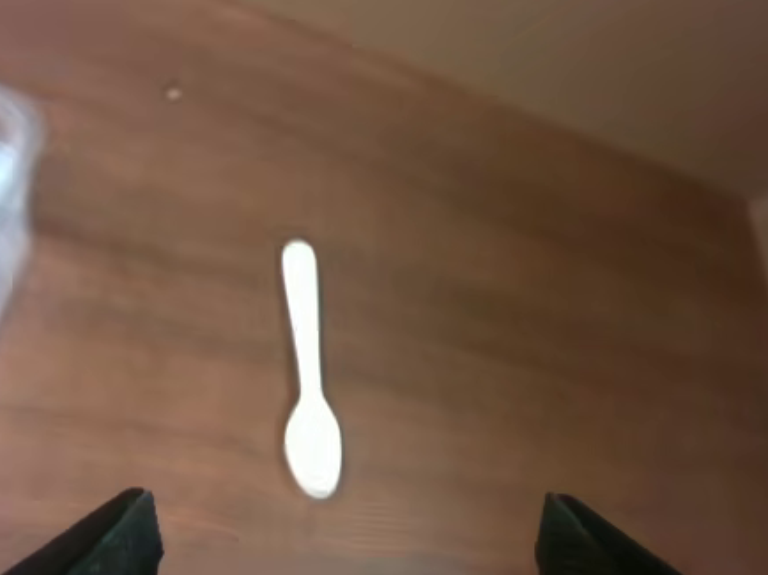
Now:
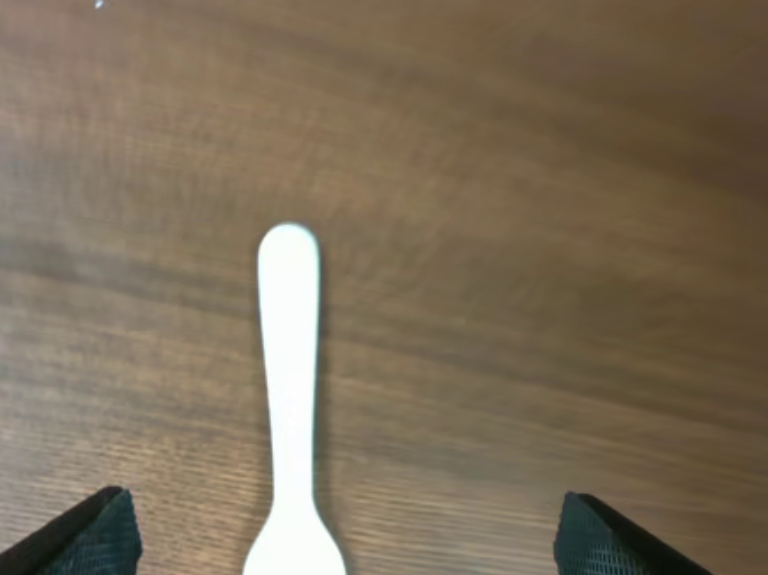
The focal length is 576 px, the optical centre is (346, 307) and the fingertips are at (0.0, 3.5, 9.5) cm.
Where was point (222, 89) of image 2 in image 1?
[250, 156]
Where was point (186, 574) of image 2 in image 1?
[249, 437]
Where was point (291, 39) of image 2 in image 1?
[291, 129]
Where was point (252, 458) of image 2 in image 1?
[283, 371]
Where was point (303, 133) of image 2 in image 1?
[301, 187]
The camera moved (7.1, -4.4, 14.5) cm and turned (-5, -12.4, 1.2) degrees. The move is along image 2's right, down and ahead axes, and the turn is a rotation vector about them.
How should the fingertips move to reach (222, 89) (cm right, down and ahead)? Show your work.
Same point in image 1: (250, 156)
Lens distortion: small
With the camera's turn undone = (250, 156) rotated by (5, 12.4, -1.2) degrees = (371, 104)
Parallax in x = 371 - 222 = 149 px
Pixels from centre = 371 - 346 = 25 px
Depth = (focal length * move right - pixels from centre * move ahead) / parallax = (576 * 7.1 - 25 * 14.5) / 149 = (4089.6 - 362.5) / 149 = 3727.1 / 149 = 25.0 cm
Right of the camera = (x - centre x) * depth / focal length = (222 - 346) * 25.0 / 576 = -5.4 cm
Down from the camera = (y - centre y) * depth / focal length = (89 - 307) * 25.0 / 576 = -9.5 cm
Offset = (right, down, depth) - fingertips = (-5.4, -9.5, 25.0) - (0.0, 3.5, 9.5) = (-5.4, -13.0, 15.5) cm
Between the fingers? no
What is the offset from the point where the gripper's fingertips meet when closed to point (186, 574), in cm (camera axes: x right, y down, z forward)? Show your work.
Same point in image 1: (249, 437)
Lens distortion: small
With the camera's turn undone = (249, 437) rotated by (5, 12.4, -1.2) degrees = (377, 384)
Parallax in x = 377 - 186 = 191 px
Pixels from centre = 377 - 346 = 31 px
Depth = (focal length * move right - pixels from centre * move ahead) / parallax = (576 * 7.1 - 31 * 14.5) / 191 = (4089.6 - 449.5) / 191 = 3640.1 / 191 = 19.1 cm
Right of the camera = (x - centre x) * depth / focal length = (186 - 346) * 19.1 / 576 = -5.3 cm
Down from the camera = (y - centre y) * depth / focal length = (574 - 307) * 19.1 / 576 = 8.9 cm
Offset = (right, down, depth) - fingertips = (-5.3, 8.9, 19.1) - (0.0, 3.5, 9.5) = (-5.3, 5.4, 9.6) cm
Between the fingers? no
